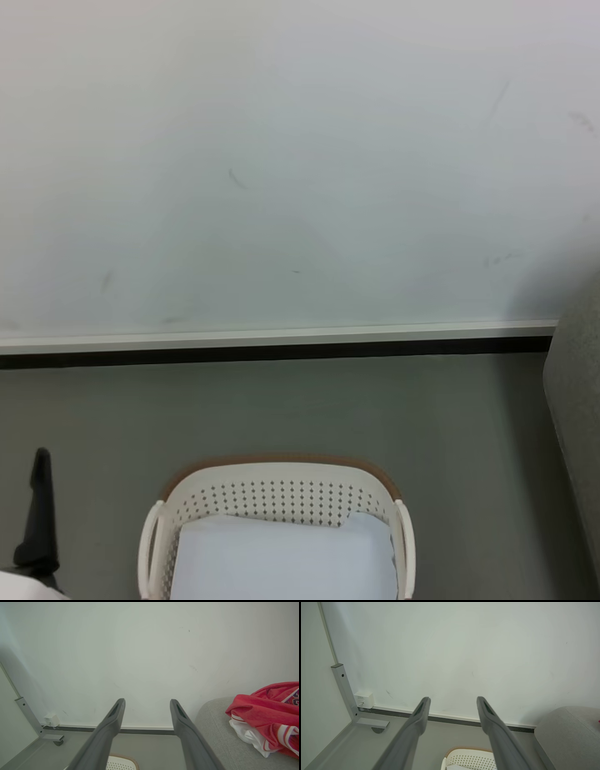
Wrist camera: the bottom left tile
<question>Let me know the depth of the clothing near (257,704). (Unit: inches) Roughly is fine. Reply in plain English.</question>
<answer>The clothing near (257,704) sits 9 inches from the camera.</answer>
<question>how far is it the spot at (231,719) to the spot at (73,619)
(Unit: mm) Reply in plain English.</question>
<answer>The distance from the spot at (231,719) to the spot at (73,619) is 770 millimetres.</answer>
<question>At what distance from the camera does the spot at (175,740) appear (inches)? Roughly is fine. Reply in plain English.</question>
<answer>The spot at (175,740) sits 28 inches from the camera.</answer>
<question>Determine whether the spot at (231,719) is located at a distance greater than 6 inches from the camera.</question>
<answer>Yes.</answer>
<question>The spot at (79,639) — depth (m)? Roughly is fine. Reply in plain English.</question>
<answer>From the viewpoint of this photo, the spot at (79,639) is 0.58 metres away.</answer>
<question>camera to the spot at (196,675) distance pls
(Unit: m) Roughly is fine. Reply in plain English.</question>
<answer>The spot at (196,675) appears at a camera distance of 0.55 metres.</answer>
